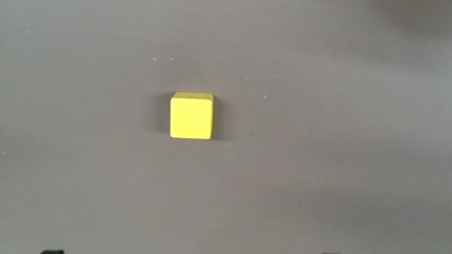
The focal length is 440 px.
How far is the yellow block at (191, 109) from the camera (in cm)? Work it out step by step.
Real span ≈ 5.6 cm
Edges: (191, 92), (191, 138)
Apparent span = 138 - 92 = 46 px
Distance = focal length · real span / apparent span = 440 · 5.6 / 46 = 53.6 cm
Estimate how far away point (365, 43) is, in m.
0.551
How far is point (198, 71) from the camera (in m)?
0.561
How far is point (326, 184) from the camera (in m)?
0.588
